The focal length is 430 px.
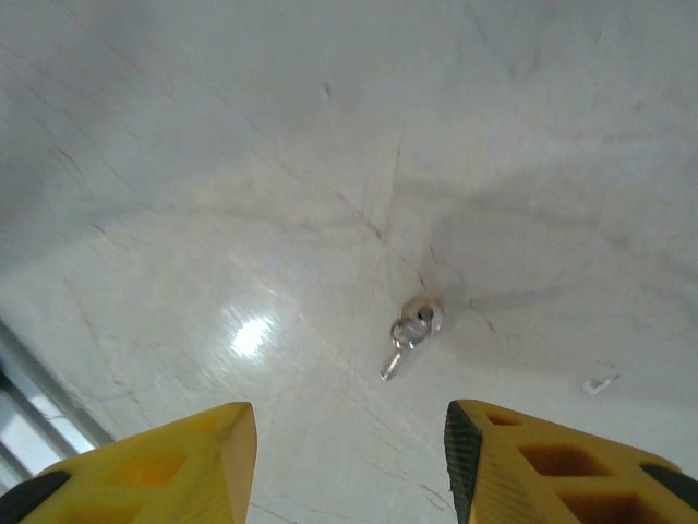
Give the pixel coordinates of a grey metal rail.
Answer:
(27,404)

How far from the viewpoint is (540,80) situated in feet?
0.44

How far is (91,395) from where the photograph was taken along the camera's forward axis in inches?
7.52

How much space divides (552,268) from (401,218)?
0.05 metres

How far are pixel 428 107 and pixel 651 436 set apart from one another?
0.429 ft

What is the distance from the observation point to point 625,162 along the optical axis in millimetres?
131

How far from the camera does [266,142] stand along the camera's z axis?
158mm

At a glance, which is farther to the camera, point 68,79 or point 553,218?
point 68,79

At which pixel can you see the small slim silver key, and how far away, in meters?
(406, 338), 0.154 meters

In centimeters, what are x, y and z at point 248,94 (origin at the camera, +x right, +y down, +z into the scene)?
(-3.5, -6.2, 15.7)

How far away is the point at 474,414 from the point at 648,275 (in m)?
0.09

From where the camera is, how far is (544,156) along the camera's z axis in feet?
0.45

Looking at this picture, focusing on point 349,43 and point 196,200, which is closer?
point 349,43

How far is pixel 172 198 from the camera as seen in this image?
0.17m

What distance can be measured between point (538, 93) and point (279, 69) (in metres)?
0.09

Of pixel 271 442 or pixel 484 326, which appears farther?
pixel 271 442

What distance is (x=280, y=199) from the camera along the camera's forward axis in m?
0.16

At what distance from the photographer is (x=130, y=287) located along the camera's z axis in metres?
0.18

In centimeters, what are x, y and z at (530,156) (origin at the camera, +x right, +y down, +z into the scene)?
(6.0, -3.4, 13.8)
